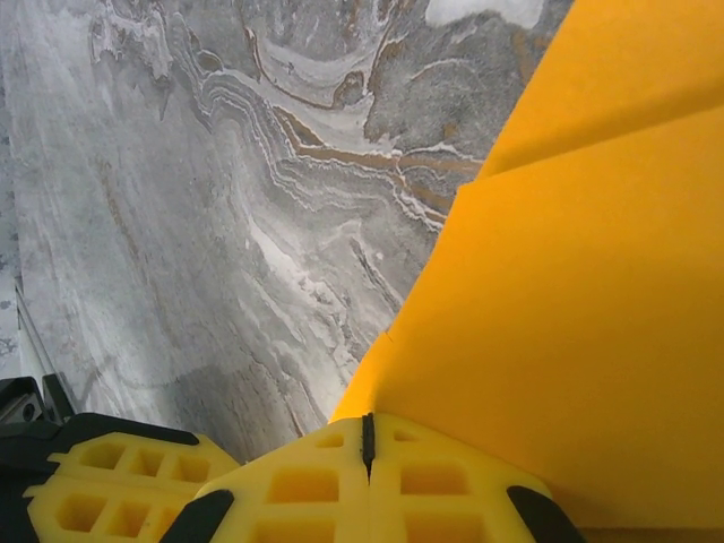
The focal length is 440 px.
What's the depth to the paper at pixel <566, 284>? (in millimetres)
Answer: 62 millimetres
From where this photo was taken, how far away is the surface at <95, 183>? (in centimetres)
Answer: 23.9 centimetres
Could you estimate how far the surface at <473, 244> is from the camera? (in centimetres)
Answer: 7.2 centimetres
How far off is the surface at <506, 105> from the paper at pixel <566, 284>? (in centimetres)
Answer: 2.9 centimetres
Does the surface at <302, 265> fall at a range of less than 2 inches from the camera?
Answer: no
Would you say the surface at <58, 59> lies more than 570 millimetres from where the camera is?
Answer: no
